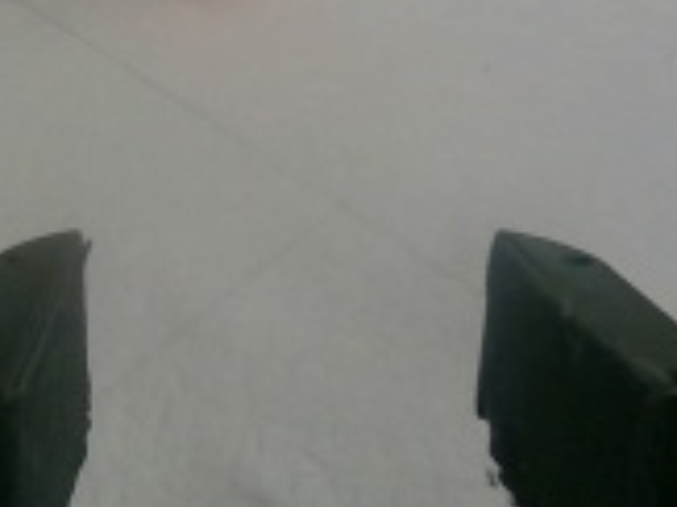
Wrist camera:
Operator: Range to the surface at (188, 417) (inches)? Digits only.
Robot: 6
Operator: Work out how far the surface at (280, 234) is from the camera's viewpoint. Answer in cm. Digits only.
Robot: 19
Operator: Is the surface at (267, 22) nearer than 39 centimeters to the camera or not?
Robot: Yep.
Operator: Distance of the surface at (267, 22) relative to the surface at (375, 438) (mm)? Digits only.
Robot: 126
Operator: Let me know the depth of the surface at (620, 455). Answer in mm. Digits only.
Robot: 78
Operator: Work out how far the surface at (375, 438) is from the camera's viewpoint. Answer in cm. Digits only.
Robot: 16
